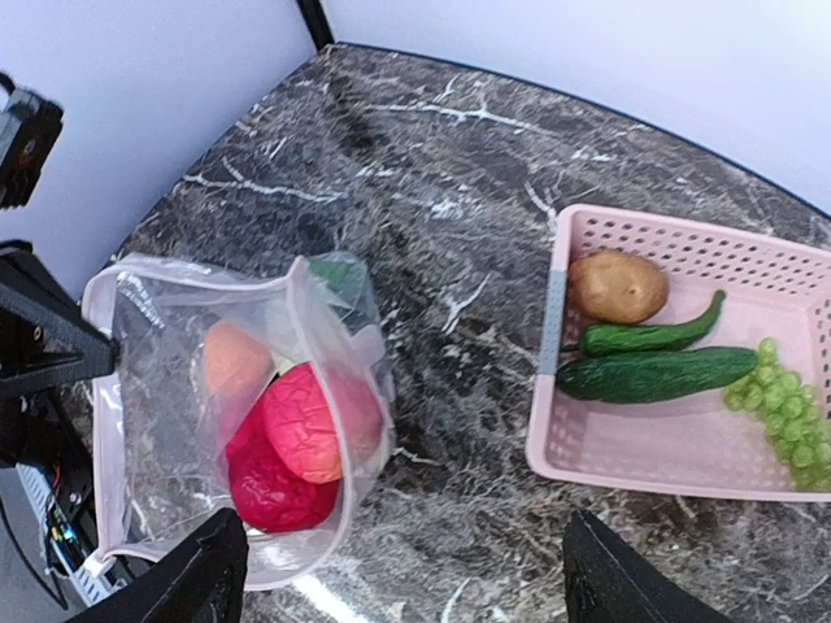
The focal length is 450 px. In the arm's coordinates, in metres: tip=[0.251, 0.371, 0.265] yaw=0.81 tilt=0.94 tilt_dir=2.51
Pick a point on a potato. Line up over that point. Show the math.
Potato: at (616, 286)
Going straight down, the gripper lands at: (466, 530)
Gap right in the image ≈ 0.132 m
Gap up in the image ≈ 0.169 m
Image right, in the arm's axes = (cos(yaw), sin(yaw)) = (cos(0.81), sin(0.81)) = (0.689, 0.724)
Image up, in the arm's axes = (-sin(yaw), cos(yaw)) = (-0.724, 0.689)
Move = gap right * image right + gap up * image up = 0.132 * (0.689, 0.724) + 0.169 * (-0.724, 0.689) = (-0.031, 0.212) m
Target = tip + move = (0.251, 0.371) + (-0.031, 0.212) = (0.220, 0.583) m
Length of the move = sqrt((-0.031)^2 + 0.212^2) = 0.214 m
Lined up before moving (within 0.02 m)? 0.214 >= 0.02, so no
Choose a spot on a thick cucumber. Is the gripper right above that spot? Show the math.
Thick cucumber: at (630, 377)
Going straight down, the gripper lands at: (466, 530)
Gap right in the image ≈ 0.133 m
Gap up in the image ≈ 0.100 m
Image right, in the arm's axes = (cos(yaw), sin(yaw)) = (cos(0.81), sin(0.81)) = (0.689, 0.724)
Image up, in the arm's axes = (-sin(yaw), cos(yaw)) = (-0.724, 0.689)
Move = gap right * image right + gap up * image up = 0.133 * (0.689, 0.724) + 0.100 * (-0.724, 0.689) = (0.019, 0.165) m
Target = tip + move = (0.251, 0.371) + (0.019, 0.165) = (0.270, 0.536) m
Length of the move = sqrt(0.019^2 + 0.165^2) = 0.166 m
Lined up (within 0.02 m)? 0.166 >= 0.02, so no
